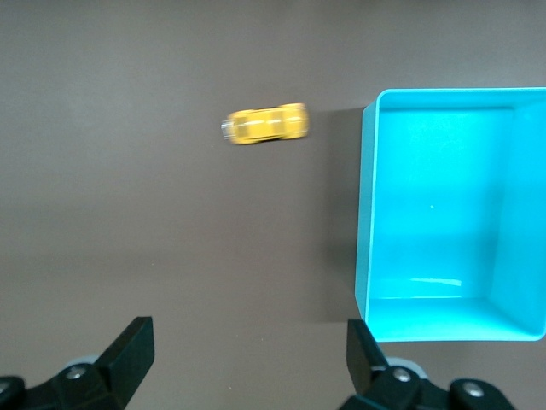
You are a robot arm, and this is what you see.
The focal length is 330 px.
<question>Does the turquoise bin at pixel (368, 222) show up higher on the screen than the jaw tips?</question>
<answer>yes</answer>
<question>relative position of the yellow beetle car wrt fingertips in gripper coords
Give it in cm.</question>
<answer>right by 0.1 cm, then up by 13.8 cm, then forward by 33.1 cm</answer>
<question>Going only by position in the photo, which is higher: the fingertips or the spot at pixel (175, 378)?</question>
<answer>the fingertips</answer>
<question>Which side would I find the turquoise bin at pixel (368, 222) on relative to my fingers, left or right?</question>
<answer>right</answer>
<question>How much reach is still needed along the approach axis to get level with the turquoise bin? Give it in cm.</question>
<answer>~26.2 cm</answer>
